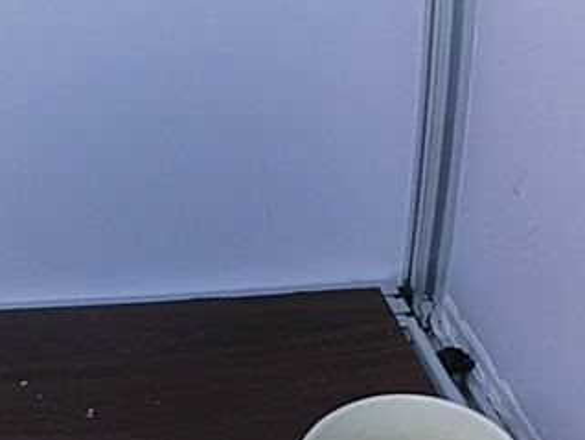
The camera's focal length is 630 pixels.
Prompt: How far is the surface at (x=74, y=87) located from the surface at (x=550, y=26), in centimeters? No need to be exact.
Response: Around 33 cm.

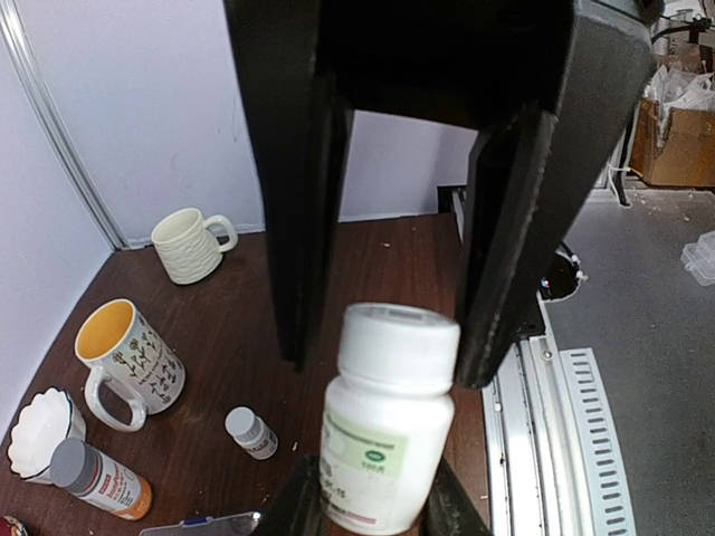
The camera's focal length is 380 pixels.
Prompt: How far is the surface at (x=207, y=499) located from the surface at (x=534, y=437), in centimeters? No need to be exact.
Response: Around 32 cm.

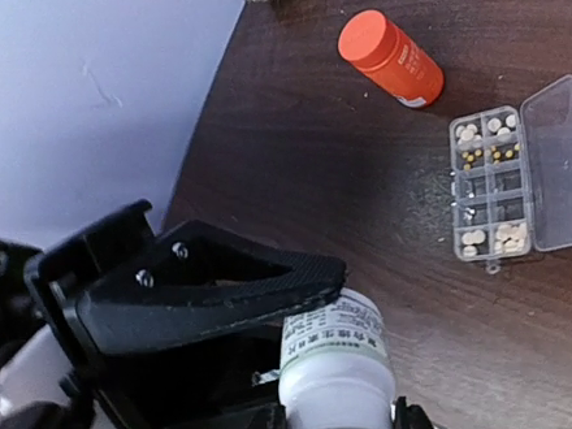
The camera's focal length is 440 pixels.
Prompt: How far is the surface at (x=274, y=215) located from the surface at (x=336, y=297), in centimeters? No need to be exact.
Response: Around 43 cm.

